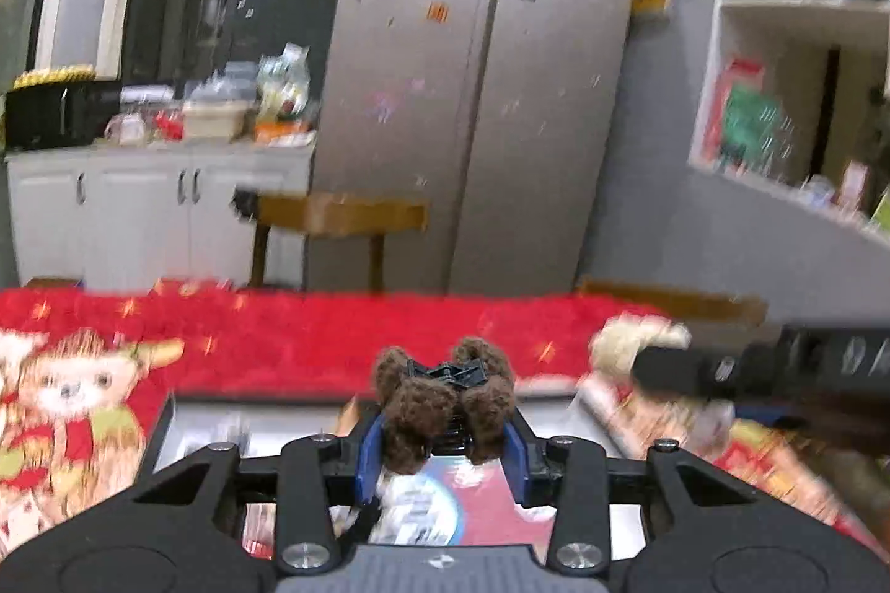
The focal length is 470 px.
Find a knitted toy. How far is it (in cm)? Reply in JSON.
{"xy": [452, 408], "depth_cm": 13.9}
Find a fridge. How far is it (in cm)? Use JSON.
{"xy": [476, 41], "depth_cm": 119.0}
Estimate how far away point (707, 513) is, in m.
0.063
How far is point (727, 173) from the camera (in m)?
1.033
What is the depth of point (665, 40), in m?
1.189
